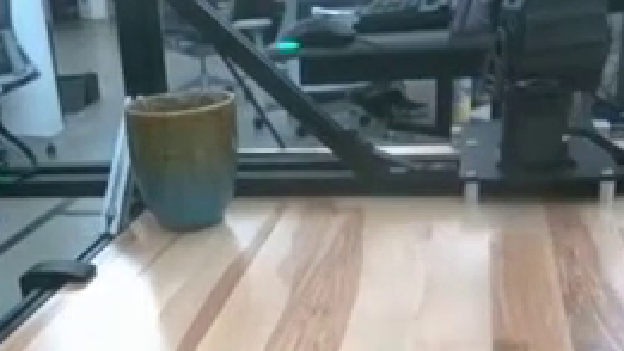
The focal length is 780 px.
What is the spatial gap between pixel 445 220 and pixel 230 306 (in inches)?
9.06

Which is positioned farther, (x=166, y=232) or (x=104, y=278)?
(x=166, y=232)

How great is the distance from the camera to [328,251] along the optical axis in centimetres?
64.4

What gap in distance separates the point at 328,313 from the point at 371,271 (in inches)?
3.02

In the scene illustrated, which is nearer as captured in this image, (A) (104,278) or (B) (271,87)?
(A) (104,278)

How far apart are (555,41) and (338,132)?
19.7 cm

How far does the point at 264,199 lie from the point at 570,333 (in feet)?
1.162

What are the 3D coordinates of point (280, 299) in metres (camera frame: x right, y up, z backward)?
(-0.023, -0.089, -0.562)

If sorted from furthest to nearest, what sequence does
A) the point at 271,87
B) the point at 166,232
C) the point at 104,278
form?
the point at 271,87, the point at 166,232, the point at 104,278

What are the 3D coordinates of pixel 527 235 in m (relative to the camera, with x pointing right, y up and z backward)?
(0.165, -0.050, -0.660)

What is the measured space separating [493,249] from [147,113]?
0.302 m

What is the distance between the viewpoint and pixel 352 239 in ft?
2.186

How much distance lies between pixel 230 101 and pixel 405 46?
2.097 feet

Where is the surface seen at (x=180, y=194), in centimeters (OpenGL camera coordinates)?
(-11.7, -1.6, -68.7)

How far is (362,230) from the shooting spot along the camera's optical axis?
690 millimetres

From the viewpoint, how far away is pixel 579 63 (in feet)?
2.338

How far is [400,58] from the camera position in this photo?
4.232 ft

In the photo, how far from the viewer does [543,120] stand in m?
0.736

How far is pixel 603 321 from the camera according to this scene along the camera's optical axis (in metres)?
0.518

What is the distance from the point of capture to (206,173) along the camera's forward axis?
0.689 meters

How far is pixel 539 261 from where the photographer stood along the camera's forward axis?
0.612 m

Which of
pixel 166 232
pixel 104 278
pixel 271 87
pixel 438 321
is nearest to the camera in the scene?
pixel 438 321
